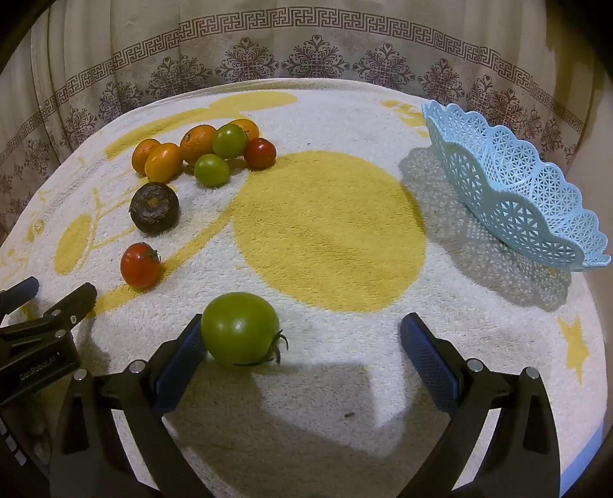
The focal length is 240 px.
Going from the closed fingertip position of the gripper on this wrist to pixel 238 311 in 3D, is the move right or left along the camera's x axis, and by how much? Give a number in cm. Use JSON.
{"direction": "left", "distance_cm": 2.8}

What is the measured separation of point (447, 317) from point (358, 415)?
0.069 m

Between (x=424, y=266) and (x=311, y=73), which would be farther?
(x=311, y=73)

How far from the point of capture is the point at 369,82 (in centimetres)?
43.3

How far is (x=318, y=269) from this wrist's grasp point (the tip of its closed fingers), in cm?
2.7

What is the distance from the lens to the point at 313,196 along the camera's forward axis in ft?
0.561

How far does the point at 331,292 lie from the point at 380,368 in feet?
0.158

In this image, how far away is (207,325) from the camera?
90mm

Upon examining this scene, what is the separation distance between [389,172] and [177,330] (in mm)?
198

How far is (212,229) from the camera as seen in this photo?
15.4 centimetres

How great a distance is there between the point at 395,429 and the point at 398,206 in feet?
0.472

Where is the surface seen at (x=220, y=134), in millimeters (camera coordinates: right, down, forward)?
(-69, -95, 168)

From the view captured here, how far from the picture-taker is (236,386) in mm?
95

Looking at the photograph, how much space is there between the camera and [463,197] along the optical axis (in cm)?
14.0

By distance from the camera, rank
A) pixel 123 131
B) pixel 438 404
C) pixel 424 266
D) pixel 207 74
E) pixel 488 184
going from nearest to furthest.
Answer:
pixel 438 404 → pixel 488 184 → pixel 424 266 → pixel 123 131 → pixel 207 74

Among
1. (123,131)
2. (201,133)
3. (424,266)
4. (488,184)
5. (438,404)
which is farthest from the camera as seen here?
(123,131)

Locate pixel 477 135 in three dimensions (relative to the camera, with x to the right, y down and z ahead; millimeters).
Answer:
(196, -130, 187)

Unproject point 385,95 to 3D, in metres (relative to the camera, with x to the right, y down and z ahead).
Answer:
(0.136, -0.258, 0.312)

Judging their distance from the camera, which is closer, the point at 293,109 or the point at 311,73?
the point at 293,109

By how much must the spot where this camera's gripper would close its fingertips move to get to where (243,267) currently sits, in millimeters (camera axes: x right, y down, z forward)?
(-36, -27, 6)

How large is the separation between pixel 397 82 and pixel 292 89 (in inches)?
10.50

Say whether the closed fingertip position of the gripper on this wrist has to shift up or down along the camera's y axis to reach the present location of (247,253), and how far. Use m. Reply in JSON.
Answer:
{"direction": "up", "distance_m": 0.035}

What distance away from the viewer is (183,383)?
0.240 feet

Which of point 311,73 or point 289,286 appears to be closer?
point 289,286

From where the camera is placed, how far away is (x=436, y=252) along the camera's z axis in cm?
13.5

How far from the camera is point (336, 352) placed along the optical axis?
0.344 feet

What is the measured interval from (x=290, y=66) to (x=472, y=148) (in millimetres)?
414
